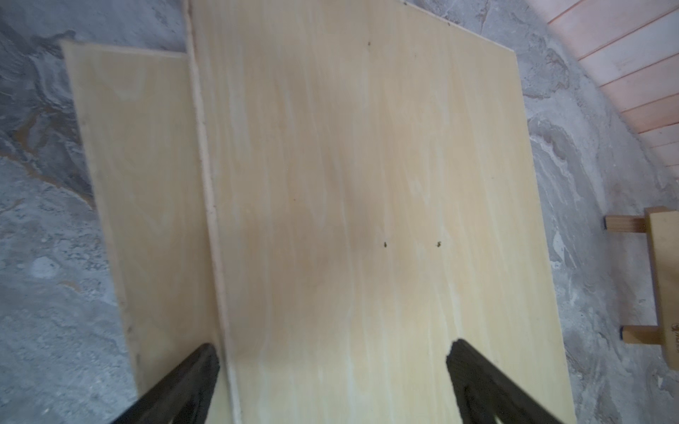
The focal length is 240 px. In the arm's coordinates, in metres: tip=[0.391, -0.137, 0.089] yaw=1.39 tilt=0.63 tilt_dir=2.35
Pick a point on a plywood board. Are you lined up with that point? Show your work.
Plywood board: pixel (380, 249)
Going straight down, the gripper lands at: (313, 326)
Error right in the image ≈ 0.043 m
Error up in the image ≈ 0.034 m
Image right, in the arm's axes = (cos(yaw), sin(yaw)) = (cos(1.39), sin(1.39)) = (0.180, 0.984)
Image up, in the arm's axes = (-sin(yaw), cos(yaw)) = (-0.984, 0.180)
Move = error right · image right + error up · image up = 0.043 · (0.180, 0.984) + 0.034 · (-0.984, 0.180) = (-0.026, 0.048) m
Target = tip + move = (0.391, -0.137) + (-0.026, 0.048) = (0.365, -0.089) m
Distance to move = √((-0.026)² + 0.048²) = 0.055 m
Lined up (within 0.02 m)? 0.055 ≥ 0.02, so no
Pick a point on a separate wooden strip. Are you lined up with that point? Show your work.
Separate wooden strip: pixel (131, 86)
Going straight down, the gripper lands at: (313, 326)
Error right in the image ≈ -0.076 m
Error up in the image ≈ 0.099 m
Image right, in the arm's axes = (cos(yaw), sin(yaw)) = (cos(1.39), sin(1.39)) = (0.180, 0.984)
Image up, in the arm's axes = (-sin(yaw), cos(yaw)) = (-0.984, 0.180)
Move = error right · image right + error up · image up = -0.076 · (0.180, 0.984) + 0.099 · (-0.984, 0.180) = (-0.111, -0.057) m
Target = tip + move = (0.391, -0.137) + (-0.111, -0.057) = (0.280, -0.194) m
Distance to move = √((-0.111)² + (-0.057)²) = 0.125 m
Lined up (within 0.02 m)? 0.125 ≥ 0.02, so no
